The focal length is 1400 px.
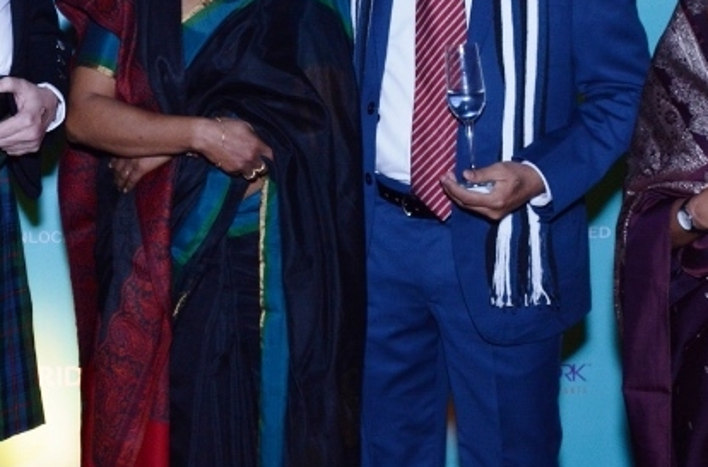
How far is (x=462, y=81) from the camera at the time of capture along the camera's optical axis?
2.53 meters

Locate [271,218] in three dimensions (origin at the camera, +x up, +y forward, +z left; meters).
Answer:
(0.03, 2.74, 0.16)

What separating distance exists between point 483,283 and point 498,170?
0.26 meters

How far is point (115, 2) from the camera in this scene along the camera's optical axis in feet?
8.93

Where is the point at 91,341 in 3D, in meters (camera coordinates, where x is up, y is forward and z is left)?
(-0.22, 2.86, 0.54)

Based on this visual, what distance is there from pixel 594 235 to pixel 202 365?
1.54 meters

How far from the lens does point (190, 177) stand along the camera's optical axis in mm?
2740

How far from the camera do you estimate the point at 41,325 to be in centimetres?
382

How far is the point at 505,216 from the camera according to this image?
277cm

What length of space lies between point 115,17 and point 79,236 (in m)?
0.47

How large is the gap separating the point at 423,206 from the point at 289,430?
51 centimetres

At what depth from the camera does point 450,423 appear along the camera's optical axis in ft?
12.7

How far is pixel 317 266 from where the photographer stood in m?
2.74

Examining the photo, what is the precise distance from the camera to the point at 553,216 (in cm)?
279

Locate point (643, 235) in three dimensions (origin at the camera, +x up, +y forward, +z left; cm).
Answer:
(0, 265, -52)

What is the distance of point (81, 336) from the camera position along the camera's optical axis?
2.92 m

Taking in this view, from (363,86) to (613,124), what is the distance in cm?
49

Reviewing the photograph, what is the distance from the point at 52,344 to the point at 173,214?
48.2 inches
